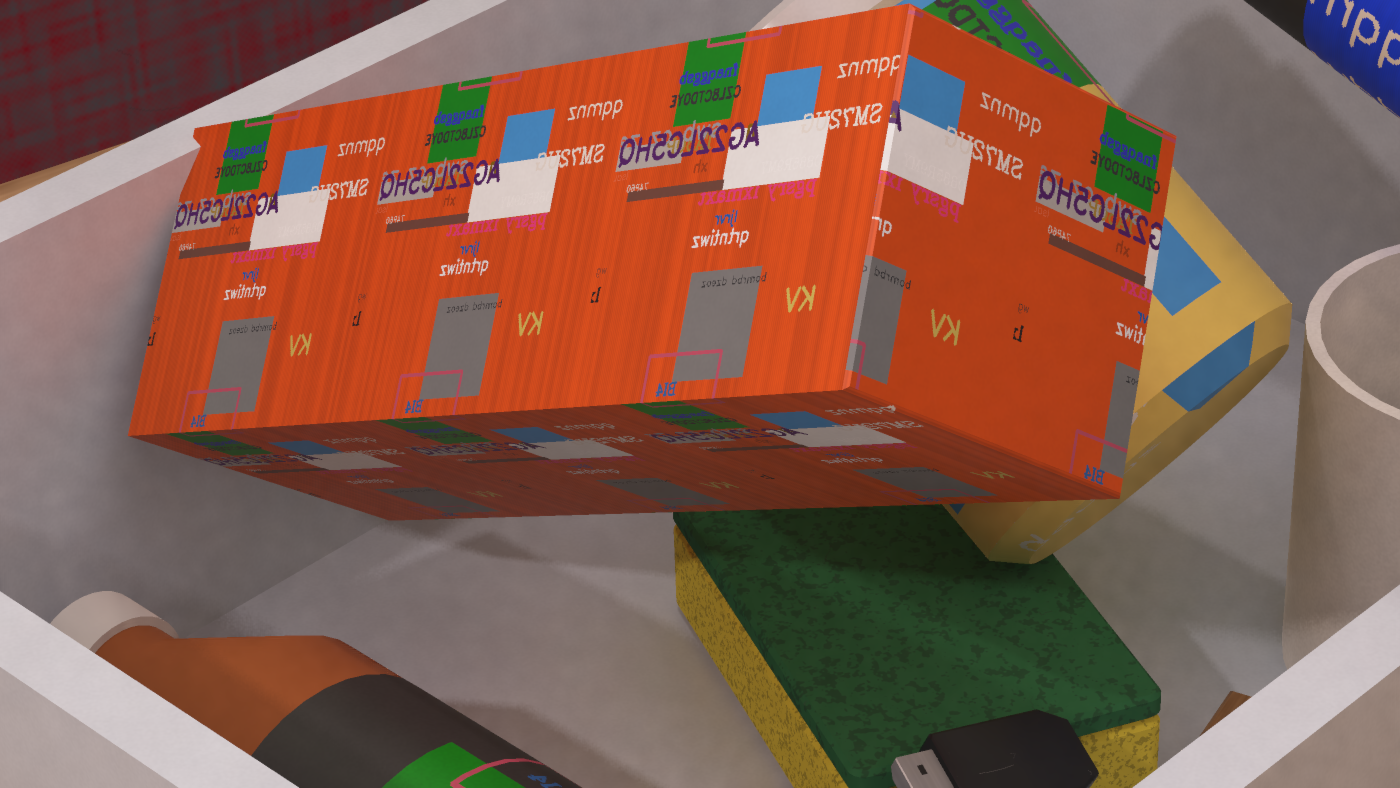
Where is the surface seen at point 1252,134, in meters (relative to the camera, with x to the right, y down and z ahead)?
(0.136, -0.064, 0.894)

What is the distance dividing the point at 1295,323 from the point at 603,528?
0.19 metres

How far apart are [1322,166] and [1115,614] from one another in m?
0.14

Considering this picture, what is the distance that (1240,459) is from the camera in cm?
86.0

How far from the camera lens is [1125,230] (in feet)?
2.10

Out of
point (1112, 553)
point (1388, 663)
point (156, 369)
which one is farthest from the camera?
point (1112, 553)

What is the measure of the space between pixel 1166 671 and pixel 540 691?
136 millimetres

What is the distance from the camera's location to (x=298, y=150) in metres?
0.73

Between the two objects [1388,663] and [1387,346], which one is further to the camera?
[1387,346]

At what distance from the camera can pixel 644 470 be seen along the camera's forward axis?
68.8 cm

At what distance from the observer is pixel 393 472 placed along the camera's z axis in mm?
737

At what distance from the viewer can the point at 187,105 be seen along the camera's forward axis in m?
1.36

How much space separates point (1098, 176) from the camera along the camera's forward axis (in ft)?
2.08

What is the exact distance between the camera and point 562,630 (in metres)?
0.81

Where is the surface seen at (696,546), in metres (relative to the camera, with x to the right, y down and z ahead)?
(-0.001, 0.033, 0.790)

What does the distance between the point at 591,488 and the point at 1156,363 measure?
0.375 ft

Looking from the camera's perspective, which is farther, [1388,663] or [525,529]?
[525,529]
